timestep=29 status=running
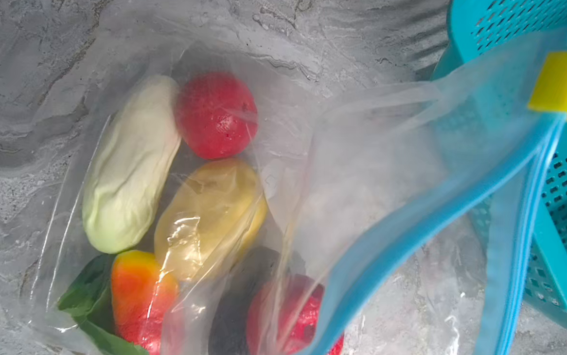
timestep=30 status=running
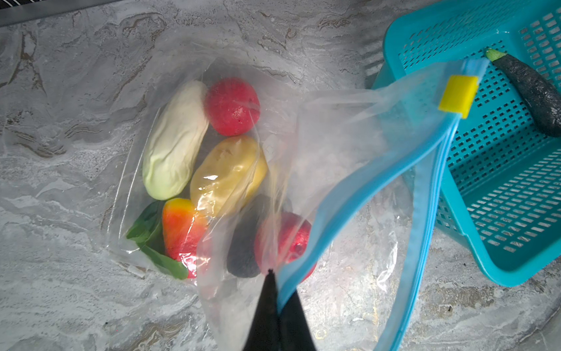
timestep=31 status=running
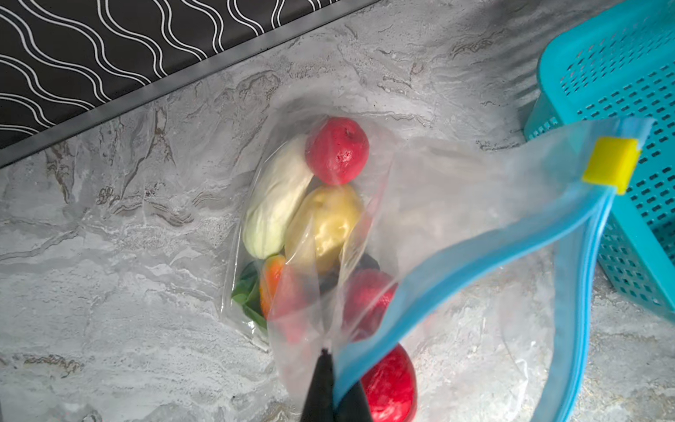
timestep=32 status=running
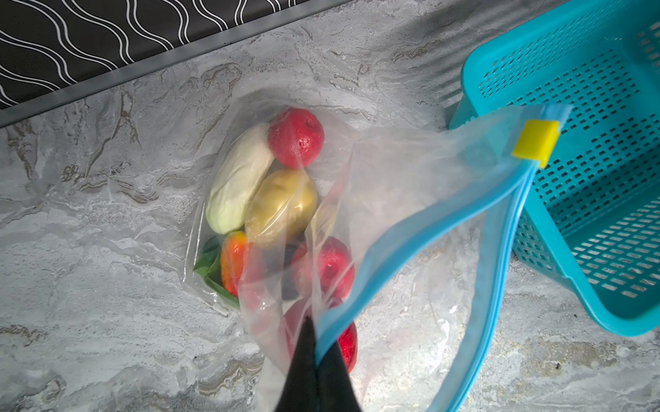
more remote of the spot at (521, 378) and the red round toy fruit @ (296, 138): spot at (521, 378)
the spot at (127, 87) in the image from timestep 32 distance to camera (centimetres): 31.1
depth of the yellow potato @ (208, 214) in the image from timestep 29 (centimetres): 22.8
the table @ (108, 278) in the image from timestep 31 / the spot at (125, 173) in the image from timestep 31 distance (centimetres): 11.6
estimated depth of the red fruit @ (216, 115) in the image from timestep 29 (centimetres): 23.2
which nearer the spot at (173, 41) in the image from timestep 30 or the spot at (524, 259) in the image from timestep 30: spot at (524, 259) in the image from timestep 30
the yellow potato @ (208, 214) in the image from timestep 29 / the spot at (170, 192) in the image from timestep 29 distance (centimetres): 4.0
